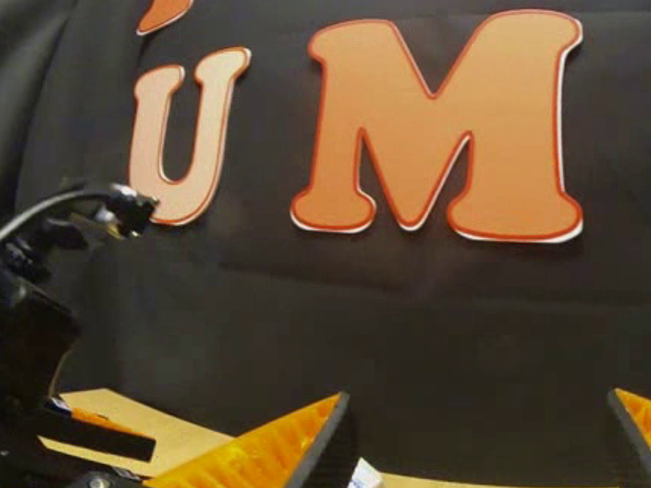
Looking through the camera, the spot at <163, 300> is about 78.1 cm away.
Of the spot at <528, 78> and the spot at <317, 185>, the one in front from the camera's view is the spot at <528, 78>.
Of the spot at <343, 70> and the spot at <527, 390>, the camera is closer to the spot at <527, 390>.
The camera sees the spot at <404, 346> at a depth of 56.3 cm.
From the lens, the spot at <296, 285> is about 63.9 cm away.
